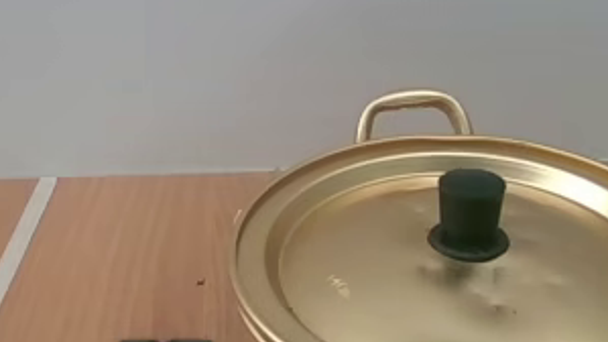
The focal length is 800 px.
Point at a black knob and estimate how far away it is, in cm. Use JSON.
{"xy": [470, 210], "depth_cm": 26.5}
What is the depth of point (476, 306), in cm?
25.2
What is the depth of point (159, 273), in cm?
40.4
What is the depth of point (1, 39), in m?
0.460
